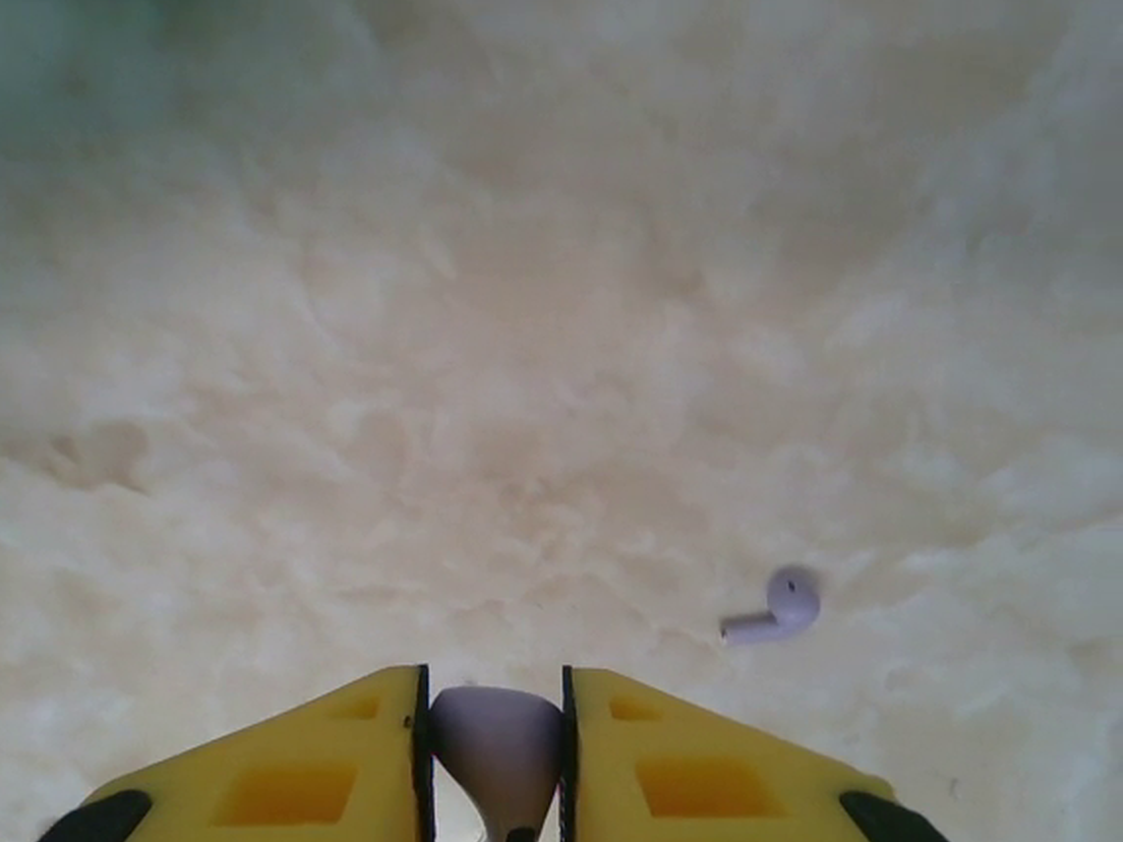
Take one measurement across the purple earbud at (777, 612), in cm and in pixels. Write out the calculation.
Physical span ≈ 2.9 cm
Edges: (745, 643), (813, 580)
Apparent span = √((813 - 745)² + (643 - 580)²) = 93 px
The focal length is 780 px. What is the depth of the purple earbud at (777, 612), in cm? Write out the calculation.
Depth = focal length × physical span / apparent span = 780 × 2.9 / 93 = 24.3 cm
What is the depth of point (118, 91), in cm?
29.6
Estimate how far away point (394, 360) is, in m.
0.27
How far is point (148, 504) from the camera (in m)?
0.28
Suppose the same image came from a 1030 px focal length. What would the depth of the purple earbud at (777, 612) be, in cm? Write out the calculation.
Depth = focal length × physical span / apparent span = 1030 × 2.9 / 93 = 32.1 cm
